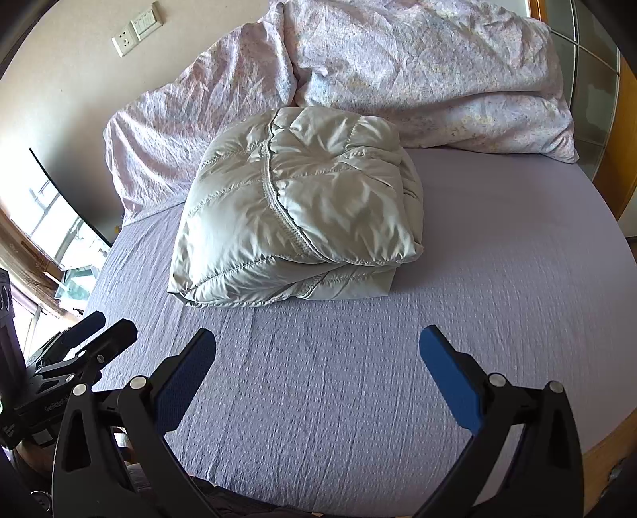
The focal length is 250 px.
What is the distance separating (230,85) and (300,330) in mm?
434

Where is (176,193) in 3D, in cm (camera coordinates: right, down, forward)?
(-32.8, -15.0, 48.3)

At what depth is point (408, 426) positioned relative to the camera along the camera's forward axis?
16.6cm

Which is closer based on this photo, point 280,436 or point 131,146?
point 280,436

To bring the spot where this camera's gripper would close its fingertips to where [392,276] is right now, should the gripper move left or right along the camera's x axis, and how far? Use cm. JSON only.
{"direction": "right", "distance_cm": 7.2}

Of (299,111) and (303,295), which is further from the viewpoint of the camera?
(299,111)

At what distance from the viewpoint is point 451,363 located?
7.6 centimetres

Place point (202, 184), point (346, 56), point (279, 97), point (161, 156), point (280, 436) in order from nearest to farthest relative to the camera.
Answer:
point (280, 436)
point (202, 184)
point (346, 56)
point (279, 97)
point (161, 156)

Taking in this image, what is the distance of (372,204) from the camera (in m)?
0.193

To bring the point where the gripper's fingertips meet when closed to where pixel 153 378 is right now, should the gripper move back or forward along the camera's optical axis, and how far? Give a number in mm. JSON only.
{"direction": "back", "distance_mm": 64}

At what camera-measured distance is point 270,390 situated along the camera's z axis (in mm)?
217

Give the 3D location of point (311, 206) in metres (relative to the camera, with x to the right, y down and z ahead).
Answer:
(-0.005, -0.042, 0.193)

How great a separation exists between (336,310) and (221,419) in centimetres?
17.5

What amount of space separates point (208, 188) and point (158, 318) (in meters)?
0.216

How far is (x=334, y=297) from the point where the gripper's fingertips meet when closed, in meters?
0.113

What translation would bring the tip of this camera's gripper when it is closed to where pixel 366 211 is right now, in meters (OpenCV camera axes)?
(0.037, -0.074, 0.062)

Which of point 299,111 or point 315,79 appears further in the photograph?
point 315,79

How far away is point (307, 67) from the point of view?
340 mm

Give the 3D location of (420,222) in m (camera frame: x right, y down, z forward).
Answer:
(0.099, -0.035, 0.222)

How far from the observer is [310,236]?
189 millimetres

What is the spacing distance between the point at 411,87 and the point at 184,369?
44.0 cm

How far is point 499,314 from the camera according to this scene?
7.63 inches

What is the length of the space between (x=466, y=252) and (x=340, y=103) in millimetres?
303

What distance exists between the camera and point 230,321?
10.89 inches

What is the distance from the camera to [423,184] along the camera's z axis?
326 millimetres

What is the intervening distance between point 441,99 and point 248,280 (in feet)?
1.279

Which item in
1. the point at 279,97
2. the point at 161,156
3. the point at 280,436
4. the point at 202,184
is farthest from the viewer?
the point at 161,156
